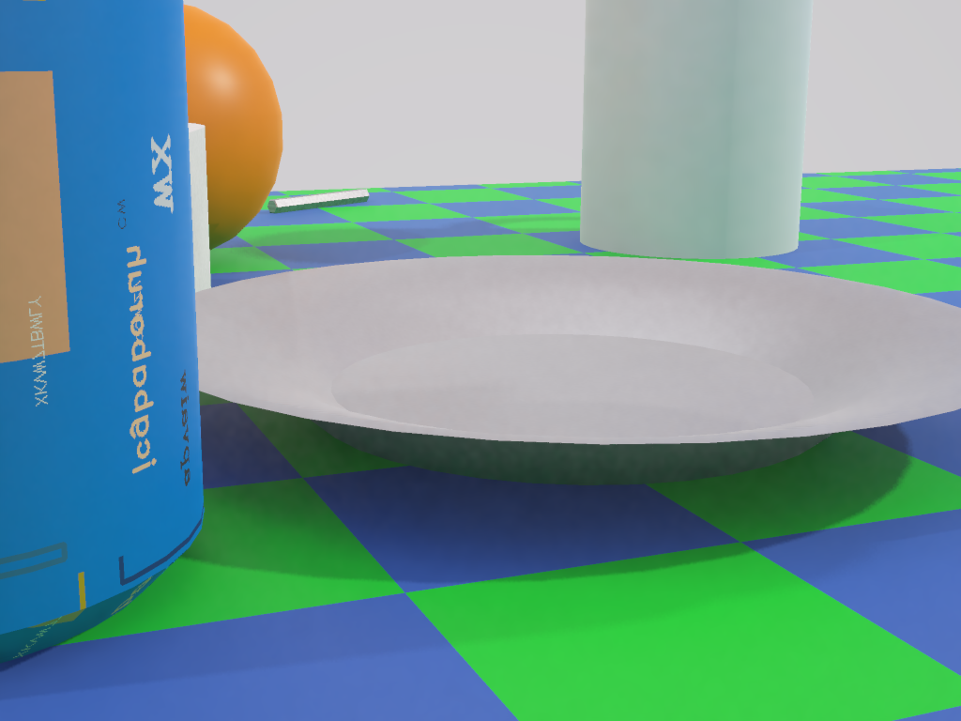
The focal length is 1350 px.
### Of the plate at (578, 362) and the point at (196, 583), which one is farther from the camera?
plate at (578, 362)

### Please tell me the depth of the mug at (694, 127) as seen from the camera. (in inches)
16.3

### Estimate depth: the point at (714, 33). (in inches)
16.1

